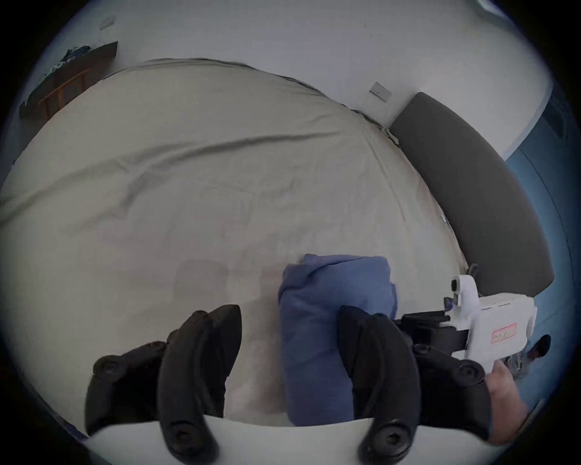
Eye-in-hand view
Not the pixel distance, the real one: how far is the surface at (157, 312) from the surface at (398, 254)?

38.5 cm

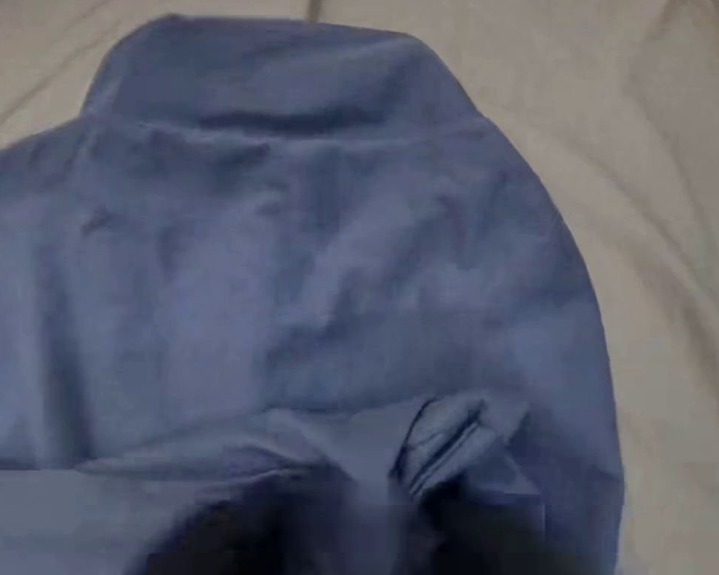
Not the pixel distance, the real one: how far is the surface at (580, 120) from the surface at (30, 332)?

26.5 cm

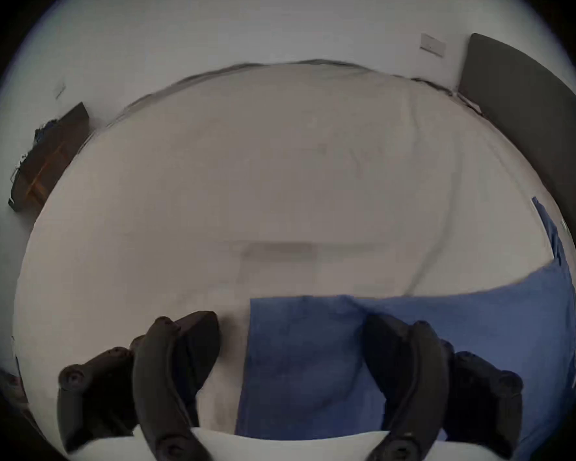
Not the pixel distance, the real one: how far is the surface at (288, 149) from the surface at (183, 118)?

25.0 cm

